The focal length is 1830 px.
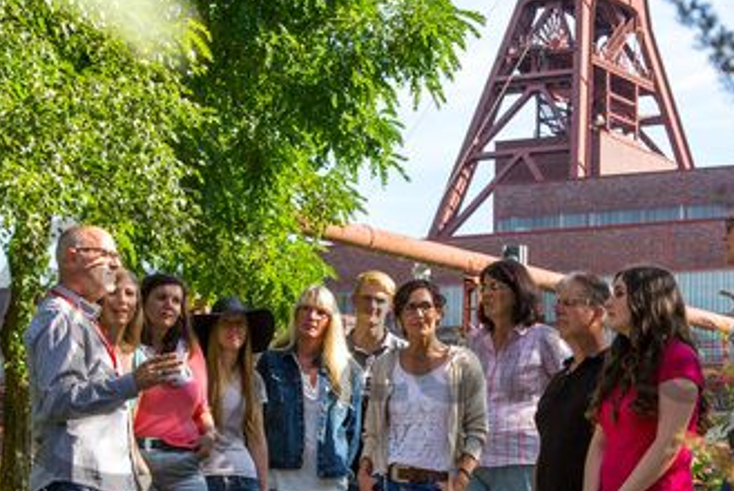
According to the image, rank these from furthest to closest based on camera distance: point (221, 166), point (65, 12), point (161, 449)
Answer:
point (221, 166)
point (65, 12)
point (161, 449)

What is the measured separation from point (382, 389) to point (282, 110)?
663 cm

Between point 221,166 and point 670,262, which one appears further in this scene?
point 670,262

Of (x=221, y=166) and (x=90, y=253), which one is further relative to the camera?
(x=221, y=166)

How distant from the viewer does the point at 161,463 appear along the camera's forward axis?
6.94 meters

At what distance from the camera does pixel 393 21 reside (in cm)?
1445

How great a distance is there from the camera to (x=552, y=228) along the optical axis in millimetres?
65173

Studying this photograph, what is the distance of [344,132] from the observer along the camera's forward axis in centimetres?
1423

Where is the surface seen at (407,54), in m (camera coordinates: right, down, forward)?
(0.31, -1.47, 14.29)

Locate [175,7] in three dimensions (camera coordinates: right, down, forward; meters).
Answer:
(-1.27, -1.57, 12.39)

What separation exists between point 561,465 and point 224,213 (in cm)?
762

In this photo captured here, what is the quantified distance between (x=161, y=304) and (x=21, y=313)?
262 inches

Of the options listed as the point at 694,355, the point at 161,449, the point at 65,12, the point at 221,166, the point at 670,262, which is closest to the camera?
the point at 694,355

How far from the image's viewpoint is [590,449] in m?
6.05

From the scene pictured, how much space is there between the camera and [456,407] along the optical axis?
286 inches

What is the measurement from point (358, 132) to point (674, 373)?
8801 millimetres

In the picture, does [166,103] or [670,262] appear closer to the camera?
[166,103]

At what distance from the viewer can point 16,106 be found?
9854 mm

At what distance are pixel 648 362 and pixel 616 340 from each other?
7.0 inches

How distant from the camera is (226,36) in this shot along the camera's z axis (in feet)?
45.2

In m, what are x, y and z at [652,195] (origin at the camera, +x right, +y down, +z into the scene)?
(10.70, -1.89, 68.51)

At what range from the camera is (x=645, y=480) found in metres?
5.67

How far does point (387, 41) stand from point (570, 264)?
4669 cm
